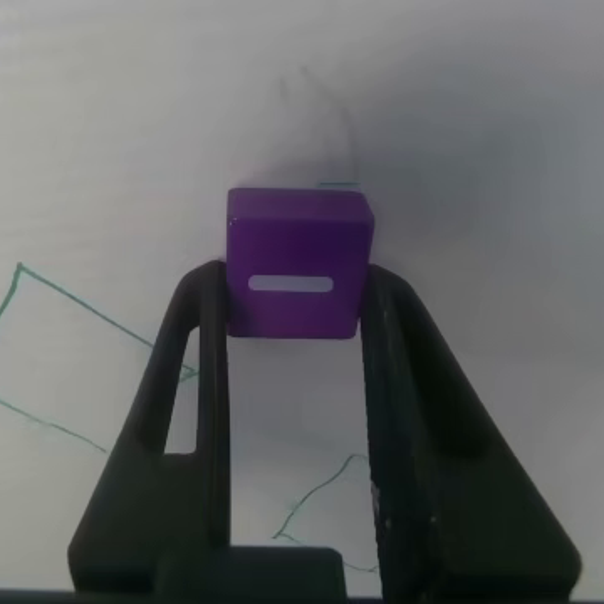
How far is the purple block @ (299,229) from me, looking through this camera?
10.8 cm.

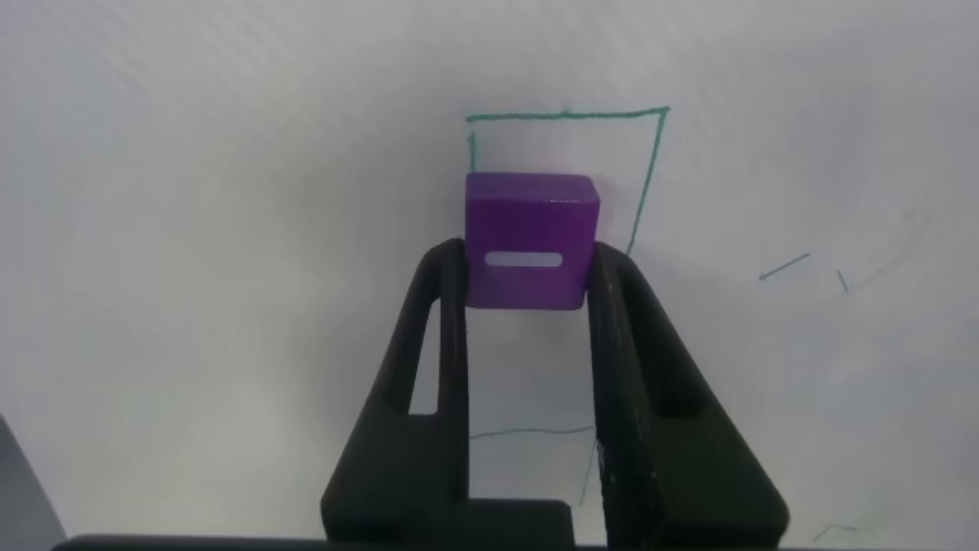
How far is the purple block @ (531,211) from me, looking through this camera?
11.0 cm.

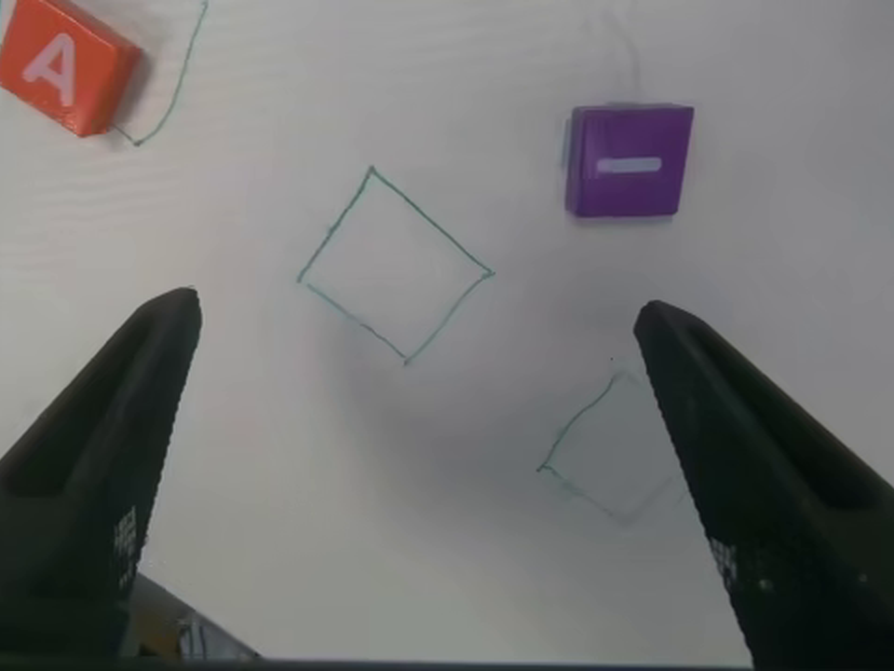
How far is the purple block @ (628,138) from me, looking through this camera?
16.6 cm.

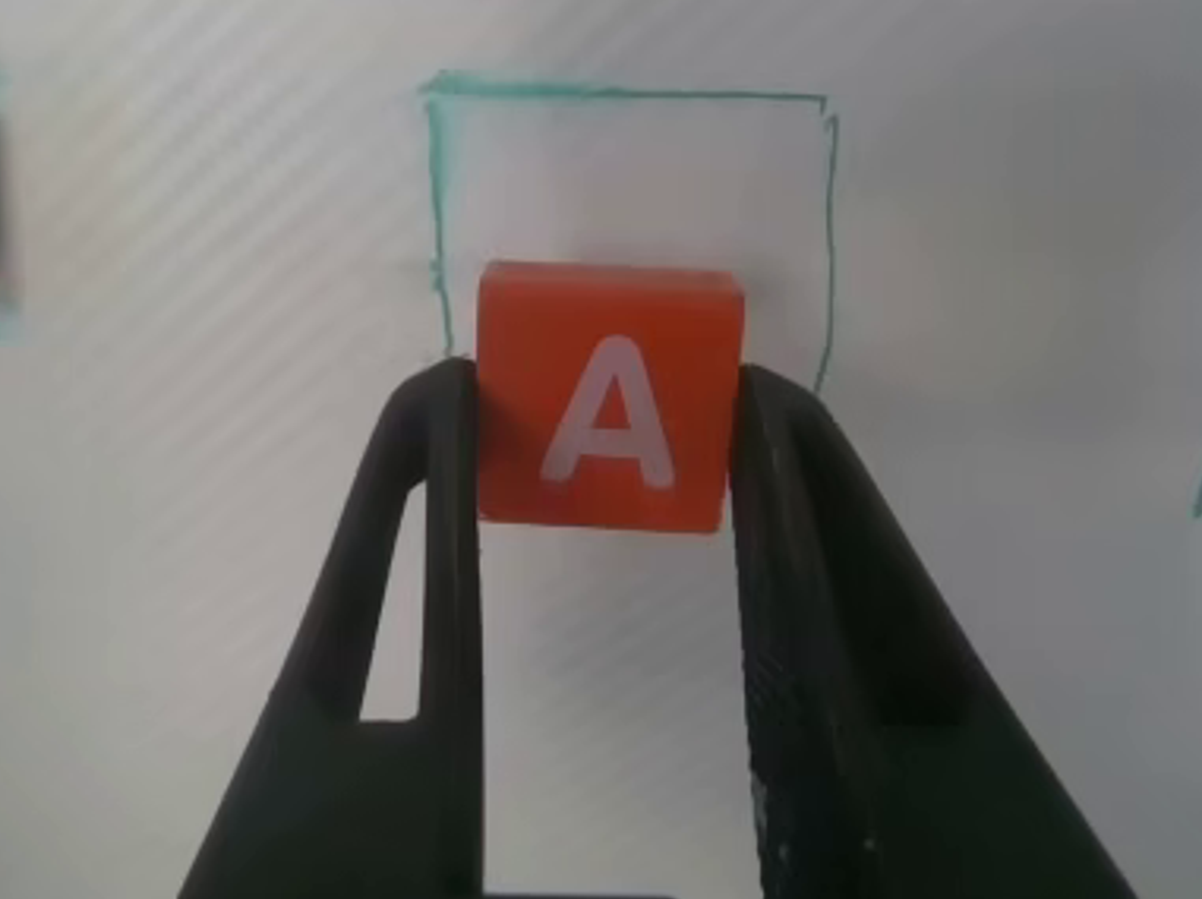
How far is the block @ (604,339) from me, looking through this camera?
11.5 cm.

